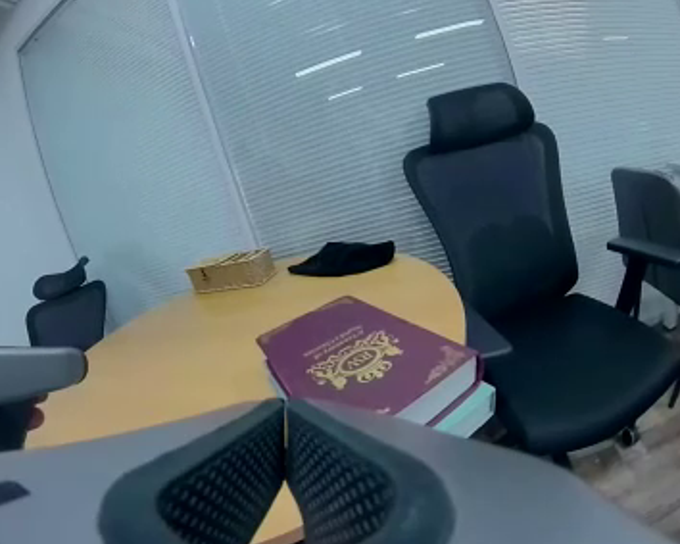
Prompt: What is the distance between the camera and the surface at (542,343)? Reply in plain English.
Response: The depth is 26.9 inches.

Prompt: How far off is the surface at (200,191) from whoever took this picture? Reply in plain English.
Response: Its depth is about 40.0 inches.

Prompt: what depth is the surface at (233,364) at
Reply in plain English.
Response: That's 18.2 inches.

